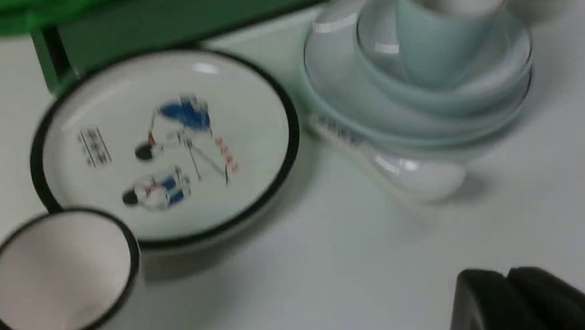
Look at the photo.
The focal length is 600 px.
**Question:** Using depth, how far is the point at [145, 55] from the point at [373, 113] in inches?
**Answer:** Just about 7.4 inches.

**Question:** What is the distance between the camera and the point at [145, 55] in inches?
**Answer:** About 18.8 inches.

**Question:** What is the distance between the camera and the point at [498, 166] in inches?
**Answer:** 17.3 inches.

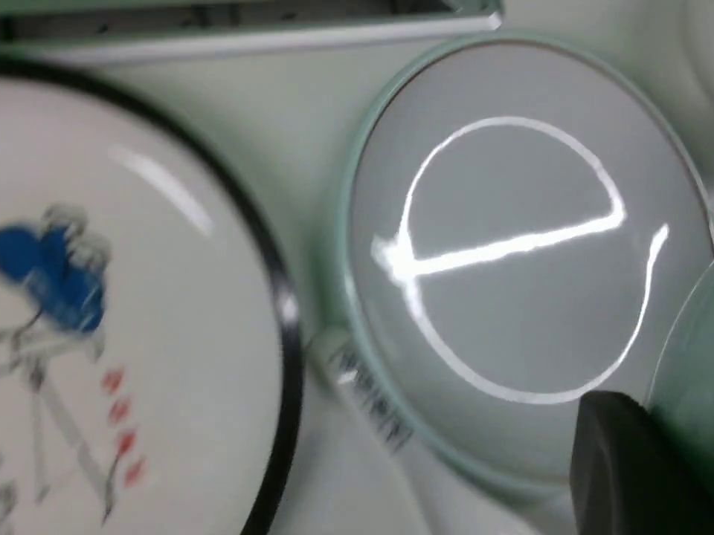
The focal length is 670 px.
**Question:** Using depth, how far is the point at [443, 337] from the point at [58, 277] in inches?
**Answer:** Just about 5.4 inches.

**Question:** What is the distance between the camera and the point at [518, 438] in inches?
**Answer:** About 9.9 inches.

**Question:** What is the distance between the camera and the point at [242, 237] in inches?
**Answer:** 9.0 inches.

